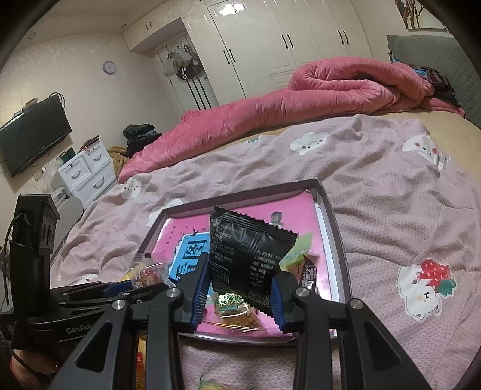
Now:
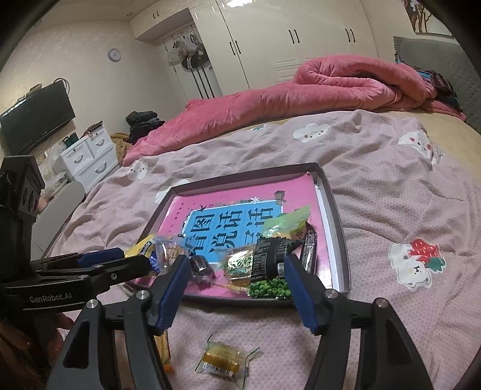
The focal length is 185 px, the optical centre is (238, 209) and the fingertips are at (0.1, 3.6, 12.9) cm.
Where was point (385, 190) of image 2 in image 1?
[393, 206]
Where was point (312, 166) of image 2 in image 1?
[311, 183]
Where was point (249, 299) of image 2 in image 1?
[243, 337]
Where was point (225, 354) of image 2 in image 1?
out of view
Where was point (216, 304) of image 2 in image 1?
[208, 341]
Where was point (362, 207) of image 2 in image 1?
[368, 228]
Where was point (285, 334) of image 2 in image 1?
[281, 373]
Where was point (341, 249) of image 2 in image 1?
[344, 277]
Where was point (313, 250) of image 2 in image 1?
[312, 287]
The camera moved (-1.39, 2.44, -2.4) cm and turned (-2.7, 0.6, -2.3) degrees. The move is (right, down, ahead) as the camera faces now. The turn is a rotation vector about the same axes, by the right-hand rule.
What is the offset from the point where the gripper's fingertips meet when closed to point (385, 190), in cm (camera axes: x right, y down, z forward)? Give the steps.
In image 1: (393, 206)
Lens distortion: too large to triangulate
Estimated depth ≈ 21.1 cm
Right of the camera ≈ 22.1 cm
Down from the camera ≈ -3.0 cm
From the fingertips = (right, down, depth) - fingertips = (22.1, -3.0, 21.1) - (0.1, 3.6, 12.9) = (22.0, -6.6, 8.2) cm
Between the fingers? no
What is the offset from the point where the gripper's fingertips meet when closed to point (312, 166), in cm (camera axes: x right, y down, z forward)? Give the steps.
In image 1: (311, 183)
Lens distortion: too large to triangulate
Estimated depth ≈ 29.2 cm
Right of the camera ≈ 12.7 cm
Down from the camera ≈ -7.4 cm
From the fingertips = (right, down, depth) - fingertips = (12.7, -7.4, 29.2) - (0.1, 3.6, 12.9) = (12.6, -11.0, 16.3) cm
Between the fingers? no
